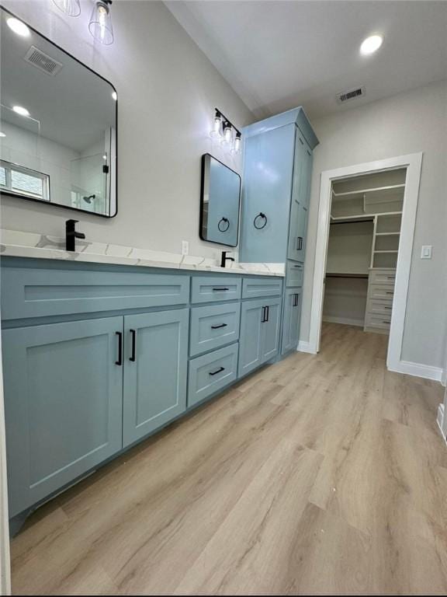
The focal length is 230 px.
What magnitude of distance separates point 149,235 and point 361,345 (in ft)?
9.30

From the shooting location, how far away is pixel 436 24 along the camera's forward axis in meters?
1.48

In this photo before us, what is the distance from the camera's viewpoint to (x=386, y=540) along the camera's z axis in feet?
2.26

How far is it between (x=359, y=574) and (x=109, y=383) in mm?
903

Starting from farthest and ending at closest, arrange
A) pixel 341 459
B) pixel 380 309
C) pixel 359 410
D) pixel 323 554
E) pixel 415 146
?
1. pixel 380 309
2. pixel 415 146
3. pixel 359 410
4. pixel 341 459
5. pixel 323 554

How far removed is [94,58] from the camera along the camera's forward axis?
3.71 feet

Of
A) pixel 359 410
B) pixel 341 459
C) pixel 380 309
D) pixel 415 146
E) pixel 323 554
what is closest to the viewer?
pixel 323 554

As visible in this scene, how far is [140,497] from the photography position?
812 mm

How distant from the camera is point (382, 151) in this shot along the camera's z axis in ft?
6.98

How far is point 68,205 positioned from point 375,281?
13.3 feet

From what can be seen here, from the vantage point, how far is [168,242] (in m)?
1.59

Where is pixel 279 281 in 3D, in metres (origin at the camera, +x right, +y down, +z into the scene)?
(0.50, -0.16, 2.04)

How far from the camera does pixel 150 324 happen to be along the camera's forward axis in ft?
3.15

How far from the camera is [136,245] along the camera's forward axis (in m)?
1.39

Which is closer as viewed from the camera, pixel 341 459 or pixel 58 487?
pixel 58 487

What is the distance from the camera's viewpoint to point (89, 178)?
1151 mm

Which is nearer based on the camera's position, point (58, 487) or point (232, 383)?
point (58, 487)

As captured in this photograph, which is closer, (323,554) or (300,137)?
(323,554)

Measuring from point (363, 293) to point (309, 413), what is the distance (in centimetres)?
350

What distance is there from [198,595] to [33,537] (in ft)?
1.75

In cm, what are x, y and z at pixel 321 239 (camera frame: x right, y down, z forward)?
(103, -61, 239)

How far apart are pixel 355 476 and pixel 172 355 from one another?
3.00 feet

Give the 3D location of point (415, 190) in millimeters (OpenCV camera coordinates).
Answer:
(1672, -935, 1988)
